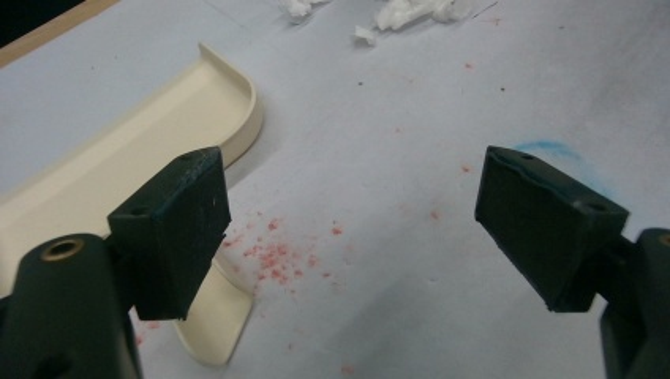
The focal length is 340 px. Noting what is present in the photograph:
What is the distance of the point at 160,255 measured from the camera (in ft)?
0.235

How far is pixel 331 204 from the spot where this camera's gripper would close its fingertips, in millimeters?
64

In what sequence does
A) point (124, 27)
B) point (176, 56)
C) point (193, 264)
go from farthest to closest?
1. point (124, 27)
2. point (176, 56)
3. point (193, 264)

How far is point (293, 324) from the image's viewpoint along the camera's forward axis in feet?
0.474

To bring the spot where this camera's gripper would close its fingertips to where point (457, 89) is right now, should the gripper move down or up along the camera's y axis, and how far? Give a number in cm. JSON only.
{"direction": "up", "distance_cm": 5.2}

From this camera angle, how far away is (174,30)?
283 mm

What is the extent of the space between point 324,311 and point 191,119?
0.151 metres

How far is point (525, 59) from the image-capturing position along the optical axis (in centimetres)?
19.3

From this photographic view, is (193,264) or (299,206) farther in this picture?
(299,206)

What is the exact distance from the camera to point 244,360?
0.141 meters

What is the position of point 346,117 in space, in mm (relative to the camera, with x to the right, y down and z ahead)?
(7, -42, 197)

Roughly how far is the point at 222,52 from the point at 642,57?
0.846ft

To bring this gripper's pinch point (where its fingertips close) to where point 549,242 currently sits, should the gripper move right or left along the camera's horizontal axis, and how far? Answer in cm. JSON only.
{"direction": "right", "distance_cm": 4.4}

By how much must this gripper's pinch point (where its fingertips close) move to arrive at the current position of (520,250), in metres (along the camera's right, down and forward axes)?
(0.042, 0.020, -0.021)

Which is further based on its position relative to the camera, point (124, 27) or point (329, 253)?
point (124, 27)

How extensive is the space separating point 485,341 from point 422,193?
0.222 feet

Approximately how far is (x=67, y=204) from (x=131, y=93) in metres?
0.092

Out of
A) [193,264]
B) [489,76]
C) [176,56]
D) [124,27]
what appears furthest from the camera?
[124,27]

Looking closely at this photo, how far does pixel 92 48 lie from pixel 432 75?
0.945ft

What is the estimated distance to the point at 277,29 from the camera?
0.255 metres

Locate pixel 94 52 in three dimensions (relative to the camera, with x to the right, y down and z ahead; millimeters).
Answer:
(-206, -117, 290)

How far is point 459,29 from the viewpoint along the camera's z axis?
217 millimetres

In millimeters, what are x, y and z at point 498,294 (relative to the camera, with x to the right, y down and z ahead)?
(65, 41, 135)

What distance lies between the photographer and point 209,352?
0.144 m

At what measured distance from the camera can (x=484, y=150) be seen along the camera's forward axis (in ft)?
0.554

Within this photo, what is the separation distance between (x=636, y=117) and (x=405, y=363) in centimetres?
15.7

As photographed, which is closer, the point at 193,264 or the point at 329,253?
the point at 193,264
